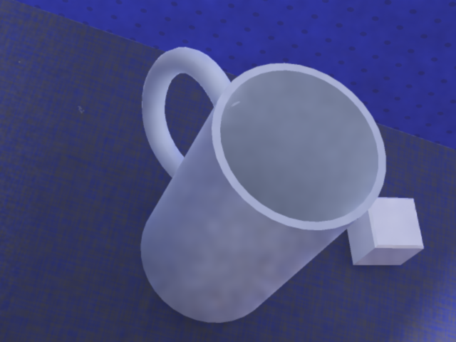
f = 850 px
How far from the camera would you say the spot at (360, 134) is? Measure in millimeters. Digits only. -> 316
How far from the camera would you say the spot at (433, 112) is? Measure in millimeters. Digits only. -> 1017
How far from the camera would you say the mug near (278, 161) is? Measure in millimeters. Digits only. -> 365
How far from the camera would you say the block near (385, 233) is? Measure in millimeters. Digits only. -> 396
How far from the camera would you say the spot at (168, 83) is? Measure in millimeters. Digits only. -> 347
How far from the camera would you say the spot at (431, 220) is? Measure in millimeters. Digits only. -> 439
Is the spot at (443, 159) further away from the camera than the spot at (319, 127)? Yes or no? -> yes
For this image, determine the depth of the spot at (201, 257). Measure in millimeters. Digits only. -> 326
